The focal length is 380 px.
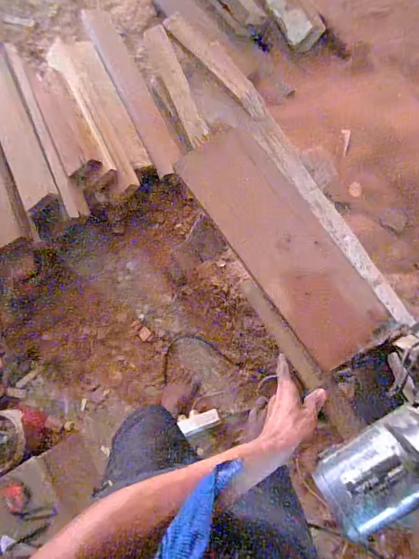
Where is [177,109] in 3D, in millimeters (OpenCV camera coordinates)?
(-55, -294, 651)

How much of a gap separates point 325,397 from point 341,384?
2.9 centimetres

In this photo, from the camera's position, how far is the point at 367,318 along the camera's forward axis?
57.6 centimetres

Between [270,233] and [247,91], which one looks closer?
[270,233]

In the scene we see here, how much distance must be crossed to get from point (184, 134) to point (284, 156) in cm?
17.9

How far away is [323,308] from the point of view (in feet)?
1.928

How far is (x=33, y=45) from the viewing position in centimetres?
163.4

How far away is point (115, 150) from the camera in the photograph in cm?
130.8

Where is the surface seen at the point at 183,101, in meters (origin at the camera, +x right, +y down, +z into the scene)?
(-0.044, -0.303, 0.643)

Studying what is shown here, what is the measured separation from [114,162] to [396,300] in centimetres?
102.4

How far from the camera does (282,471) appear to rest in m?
0.433

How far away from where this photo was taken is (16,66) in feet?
4.537

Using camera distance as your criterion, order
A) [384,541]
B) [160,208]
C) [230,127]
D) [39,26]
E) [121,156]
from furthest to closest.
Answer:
[39,26]
[121,156]
[230,127]
[160,208]
[384,541]

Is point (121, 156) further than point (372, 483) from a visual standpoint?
Yes

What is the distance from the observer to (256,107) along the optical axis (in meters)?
0.655

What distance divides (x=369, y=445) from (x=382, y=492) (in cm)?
4.5

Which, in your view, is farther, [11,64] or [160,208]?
[11,64]

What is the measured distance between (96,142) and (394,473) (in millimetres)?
1260

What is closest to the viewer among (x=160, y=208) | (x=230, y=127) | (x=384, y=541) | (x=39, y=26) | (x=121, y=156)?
(x=384, y=541)

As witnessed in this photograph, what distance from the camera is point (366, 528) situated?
38.2 cm

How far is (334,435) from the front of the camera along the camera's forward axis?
0.501 m

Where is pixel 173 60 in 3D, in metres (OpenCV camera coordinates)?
(-0.062, -0.377, 0.648)

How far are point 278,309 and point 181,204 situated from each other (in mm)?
221
